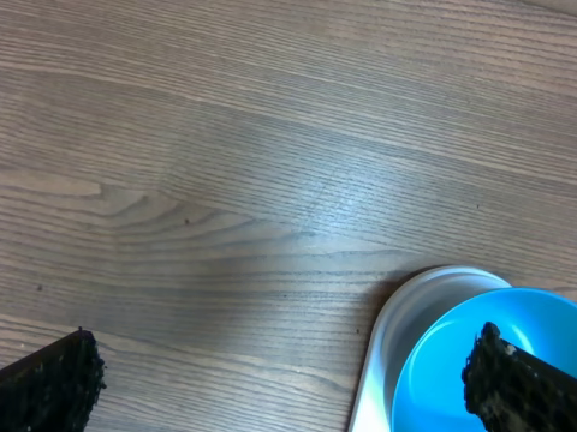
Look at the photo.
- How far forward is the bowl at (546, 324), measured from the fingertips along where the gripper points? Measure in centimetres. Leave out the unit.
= 16.0
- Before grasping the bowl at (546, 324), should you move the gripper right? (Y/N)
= Y
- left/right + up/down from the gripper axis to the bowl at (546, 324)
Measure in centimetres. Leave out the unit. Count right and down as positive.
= (19.5, 13.3)
